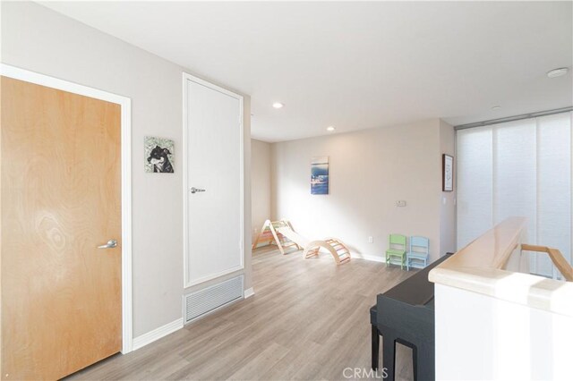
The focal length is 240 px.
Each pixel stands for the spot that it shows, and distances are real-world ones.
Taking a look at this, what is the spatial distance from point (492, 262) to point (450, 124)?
439 cm

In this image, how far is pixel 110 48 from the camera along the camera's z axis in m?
1.88

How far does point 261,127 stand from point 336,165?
1.78m

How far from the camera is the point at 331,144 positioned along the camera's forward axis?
5242 mm

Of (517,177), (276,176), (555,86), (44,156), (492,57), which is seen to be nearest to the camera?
(44,156)

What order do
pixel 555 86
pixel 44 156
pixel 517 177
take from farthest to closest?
pixel 517 177 > pixel 555 86 > pixel 44 156

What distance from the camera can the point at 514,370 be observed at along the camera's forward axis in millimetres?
748

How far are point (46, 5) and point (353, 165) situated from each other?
4.54 m

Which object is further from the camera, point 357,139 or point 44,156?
point 357,139

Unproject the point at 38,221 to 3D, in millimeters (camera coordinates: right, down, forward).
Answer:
(-1607, 200, 1554)

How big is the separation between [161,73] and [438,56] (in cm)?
252

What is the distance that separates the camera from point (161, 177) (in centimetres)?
219

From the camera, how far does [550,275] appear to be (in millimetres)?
3791

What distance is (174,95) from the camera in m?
2.29

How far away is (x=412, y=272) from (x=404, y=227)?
0.79 meters

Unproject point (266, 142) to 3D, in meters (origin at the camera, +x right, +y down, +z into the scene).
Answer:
(-0.51, -1.22, 6.14)

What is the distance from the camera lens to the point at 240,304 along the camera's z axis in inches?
111

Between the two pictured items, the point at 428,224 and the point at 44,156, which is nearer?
the point at 44,156

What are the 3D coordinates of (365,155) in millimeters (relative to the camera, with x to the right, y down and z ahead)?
(1581, -705, 4793)

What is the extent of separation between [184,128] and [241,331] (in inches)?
80.0

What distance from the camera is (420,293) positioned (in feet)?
5.03

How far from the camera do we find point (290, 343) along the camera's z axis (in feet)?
6.82
